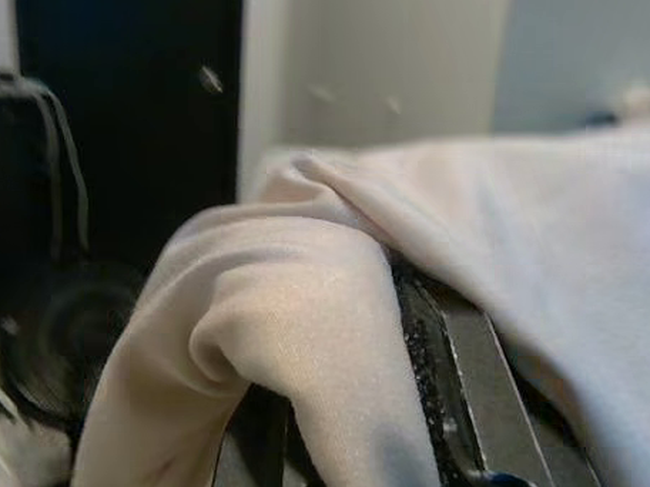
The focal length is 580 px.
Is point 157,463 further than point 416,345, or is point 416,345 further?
point 157,463

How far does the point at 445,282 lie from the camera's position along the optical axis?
81mm

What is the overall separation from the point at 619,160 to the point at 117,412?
10.2 centimetres

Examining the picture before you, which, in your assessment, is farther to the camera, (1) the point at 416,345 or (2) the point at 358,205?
(2) the point at 358,205

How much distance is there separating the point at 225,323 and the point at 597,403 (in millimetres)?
43

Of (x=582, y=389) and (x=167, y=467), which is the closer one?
(x=582, y=389)

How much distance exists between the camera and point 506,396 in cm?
6.1

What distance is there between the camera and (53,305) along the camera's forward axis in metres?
0.958

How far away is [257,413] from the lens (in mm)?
64

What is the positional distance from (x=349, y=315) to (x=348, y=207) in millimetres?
40

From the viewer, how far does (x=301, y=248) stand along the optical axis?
0.078 metres

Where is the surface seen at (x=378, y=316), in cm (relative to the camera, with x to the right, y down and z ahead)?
(0.6, 0.8, 6.3)

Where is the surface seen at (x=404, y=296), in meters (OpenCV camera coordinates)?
(0.011, 0.007, 0.080)

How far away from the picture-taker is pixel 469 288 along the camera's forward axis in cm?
7.6

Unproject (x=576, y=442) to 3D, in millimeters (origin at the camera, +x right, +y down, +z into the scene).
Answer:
(25, 20, 59)

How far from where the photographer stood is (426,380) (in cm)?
6.4

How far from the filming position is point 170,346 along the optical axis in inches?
3.52

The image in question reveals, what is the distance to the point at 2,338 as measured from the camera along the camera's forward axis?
0.981m

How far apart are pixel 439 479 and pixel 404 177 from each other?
6.4cm

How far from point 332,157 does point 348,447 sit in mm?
73
